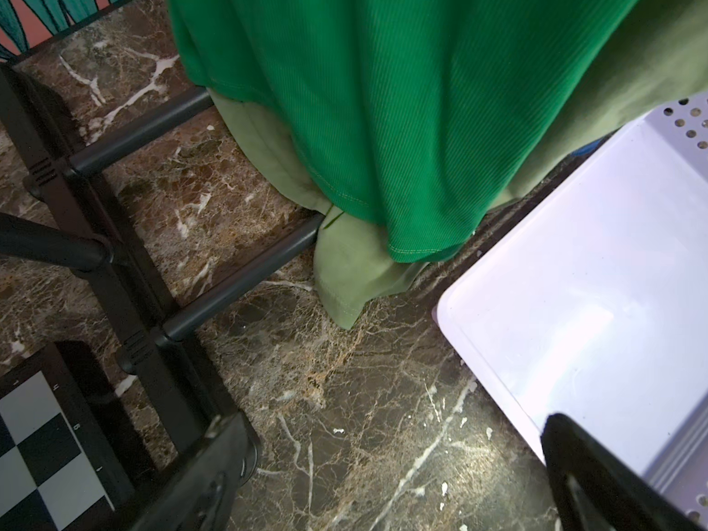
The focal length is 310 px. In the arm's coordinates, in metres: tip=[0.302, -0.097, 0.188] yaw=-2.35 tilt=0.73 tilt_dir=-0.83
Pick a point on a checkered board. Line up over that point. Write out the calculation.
Checkered board: pixel (31, 473)
Where the gripper would land: (381, 373)
Error right in the image ≈ -0.241 m
Error up in the image ≈ -0.057 m
Image right, in the arm's axes = (cos(yaw), sin(yaw)) = (cos(-2.35), sin(-2.35)) = (-0.703, -0.711)
Image up, in the arm's axes = (-sin(yaw), cos(yaw)) = (0.711, -0.703)
Move = error right · image right + error up · image up = -0.241 · (-0.703, -0.711) + (-0.057) · (0.711, -0.703) = (0.129, 0.211) m
Target = tip + move = (0.302, -0.097) + (0.129, 0.211) = (0.431, 0.114) m
Length of the move = √(0.129² + 0.211²) = 0.247 m
Already lined up (within 0.02 m)? 0.247 ≥ 0.02, so no
